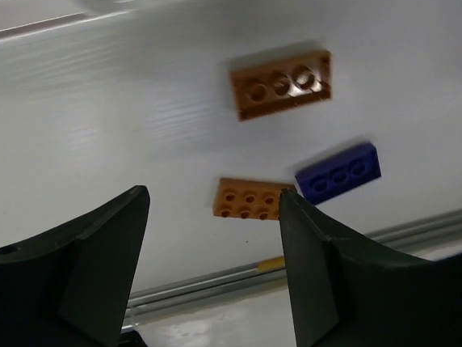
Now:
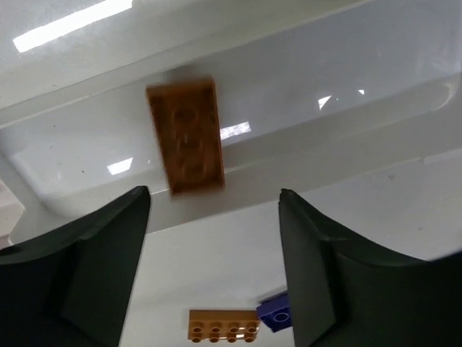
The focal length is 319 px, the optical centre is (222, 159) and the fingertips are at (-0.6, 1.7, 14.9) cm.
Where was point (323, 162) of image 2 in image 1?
out of view
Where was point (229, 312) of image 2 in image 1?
[263, 183]
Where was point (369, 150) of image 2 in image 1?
out of view
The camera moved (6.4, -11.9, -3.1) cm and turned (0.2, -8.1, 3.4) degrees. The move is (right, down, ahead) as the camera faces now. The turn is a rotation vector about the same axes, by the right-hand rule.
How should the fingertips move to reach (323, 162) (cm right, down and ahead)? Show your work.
Same point in image 1: out of view, so can't triangulate
Depth ≈ 18.8 cm
Right of the camera = (x - centre x) · depth / focal length = (323 - 222) · 18.8 / 319 = 6.0 cm
Down from the camera = (y - centre y) · depth / focal length = (162 - 159) · 18.8 / 319 = 0.2 cm
Offset = (right, down, depth) - fingertips = (6.0, 0.2, 18.8) - (-0.6, 1.7, 14.9) = (6.6, -1.5, 3.9) cm
If I closed now, would that point be between the fingertips? no
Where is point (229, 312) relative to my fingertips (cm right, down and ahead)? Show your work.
Same point in image 1: (263, 183)
Lens distortion: small
Without the rotation = (263, 183) rotated by (-0.2, 8.1, -3.4) degrees = (311, 181)
Shift in y = 181 - 312 = -131 px
Pixels from centre = 181 - 159 = 22 px
Depth = (focal length · move down - pixels from centre · move ahead) / shift = (319 · (-11.9) - 22 · (-3.1)) / (-131) = (-3796.1 - (-68.2)) / (-131) = -3727.9 / (-131) = 28.5 cm
Right of the camera = (x - centre x) · depth / focal length = (229 - 222) · 28.5 / 319 = 0.6 cm
Down from the camera = (y - centre y) · depth / focal length = (312 - 159) · 28.5 / 319 = 13.7 cm
Offset = (right, down, depth) - fingertips = (0.6, 13.7, 28.5) - (-0.6, 1.7, 14.9) = (1.2, 12.0, 13.6) cm
If I closed now, would that point be between the fingertips? no
